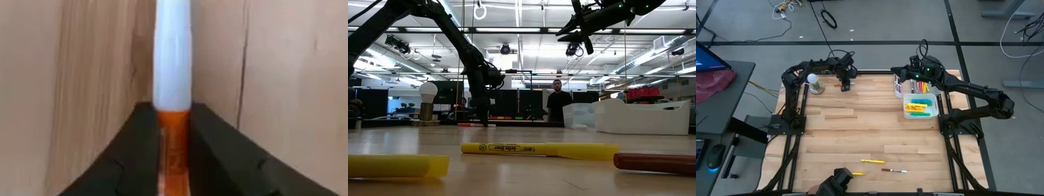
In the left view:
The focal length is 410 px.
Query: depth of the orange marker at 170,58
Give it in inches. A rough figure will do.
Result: About 4 inches.
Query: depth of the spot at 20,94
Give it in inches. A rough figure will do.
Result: About 4 inches.
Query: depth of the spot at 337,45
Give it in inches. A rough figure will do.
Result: About 4 inches.
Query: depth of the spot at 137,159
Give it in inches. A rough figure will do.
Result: About 3 inches.
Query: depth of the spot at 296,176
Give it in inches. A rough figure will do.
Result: About 3 inches.
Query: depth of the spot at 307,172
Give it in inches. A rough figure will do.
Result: About 4 inches.
